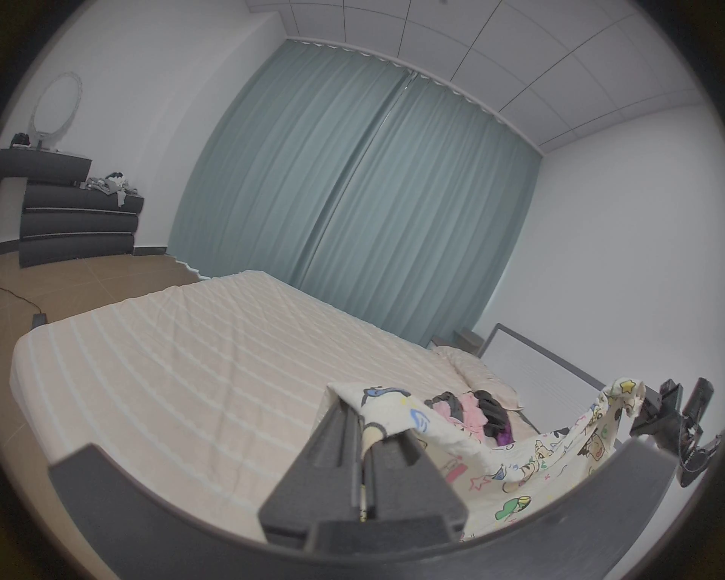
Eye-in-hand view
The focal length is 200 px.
hey which is further back, the surface at x=457, y=327 or the surface at x=254, y=281
(A) the surface at x=457, y=327
(B) the surface at x=254, y=281
Answer:
(A)
hey which is further back, the surface at x=346, y=239 or the surface at x=273, y=346
(A) the surface at x=273, y=346
(B) the surface at x=346, y=239
Answer:
(B)
hey which is further back, the surface at x=229, y=414 or the surface at x=320, y=168
(A) the surface at x=229, y=414
(B) the surface at x=320, y=168
Answer:
(B)
Give me the depth of the surface at x=280, y=195.
(A) 0.92 metres
(B) 0.55 metres
(C) 1.52 metres
Answer:
(C)
dist the surface at x=280, y=195 to the surface at x=273, y=346?
(A) 3.92 metres
(B) 2.34 metres
(C) 1.39 metres
(D) 6.58 metres
Answer:
(C)
